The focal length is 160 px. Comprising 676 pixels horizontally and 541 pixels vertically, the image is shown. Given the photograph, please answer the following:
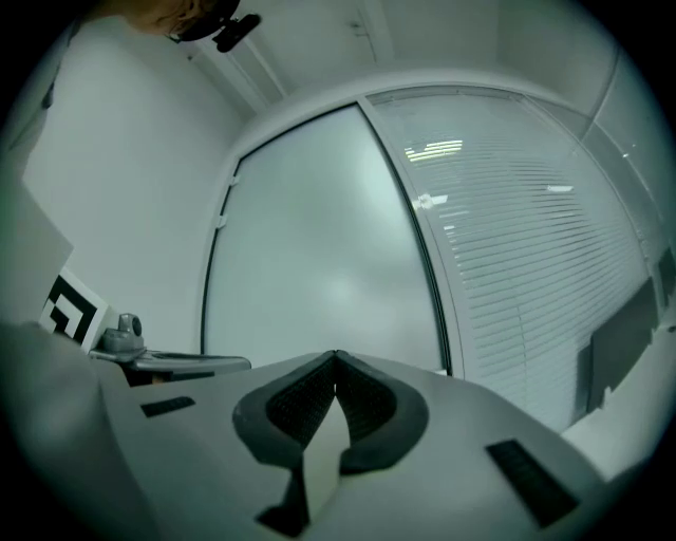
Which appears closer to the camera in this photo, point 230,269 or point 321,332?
point 321,332

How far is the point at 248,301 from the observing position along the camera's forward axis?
20.57 inches

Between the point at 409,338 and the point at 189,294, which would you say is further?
the point at 189,294

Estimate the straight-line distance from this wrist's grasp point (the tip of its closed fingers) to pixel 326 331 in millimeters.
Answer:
311

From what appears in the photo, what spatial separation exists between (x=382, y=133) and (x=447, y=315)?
2.251 ft

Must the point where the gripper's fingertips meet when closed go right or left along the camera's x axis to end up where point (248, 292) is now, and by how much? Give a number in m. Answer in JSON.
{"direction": "left", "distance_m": 0.316}

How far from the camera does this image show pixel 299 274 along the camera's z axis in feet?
1.565

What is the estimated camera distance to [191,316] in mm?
601

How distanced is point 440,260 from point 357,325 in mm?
253

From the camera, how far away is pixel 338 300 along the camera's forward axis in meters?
0.413

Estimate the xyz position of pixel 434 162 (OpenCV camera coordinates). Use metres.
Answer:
(0.313, -0.356, 0.406)

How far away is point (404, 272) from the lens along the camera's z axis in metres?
0.375

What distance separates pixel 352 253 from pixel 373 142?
497mm

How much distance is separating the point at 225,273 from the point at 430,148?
0.943m

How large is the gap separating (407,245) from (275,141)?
1.085 meters

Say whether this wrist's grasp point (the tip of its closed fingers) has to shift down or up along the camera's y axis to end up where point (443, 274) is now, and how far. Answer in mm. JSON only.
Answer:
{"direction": "up", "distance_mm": 49}

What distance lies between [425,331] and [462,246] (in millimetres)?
221

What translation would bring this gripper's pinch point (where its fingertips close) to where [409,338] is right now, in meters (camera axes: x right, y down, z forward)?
(0.170, 0.097, 0.223)

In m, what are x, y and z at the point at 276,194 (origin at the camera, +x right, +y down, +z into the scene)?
(-0.268, -0.340, 0.632)

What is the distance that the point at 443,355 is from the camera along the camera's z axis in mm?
292

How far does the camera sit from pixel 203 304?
60.5 centimetres

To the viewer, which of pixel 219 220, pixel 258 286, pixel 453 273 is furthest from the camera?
pixel 219 220

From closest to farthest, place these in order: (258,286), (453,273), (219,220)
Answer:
1. (453,273)
2. (258,286)
3. (219,220)

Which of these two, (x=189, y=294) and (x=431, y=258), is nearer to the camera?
(x=431, y=258)

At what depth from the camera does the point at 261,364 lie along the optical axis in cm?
43.7

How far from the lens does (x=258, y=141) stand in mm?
883

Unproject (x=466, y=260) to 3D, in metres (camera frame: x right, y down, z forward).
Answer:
(0.302, -0.028, 0.315)
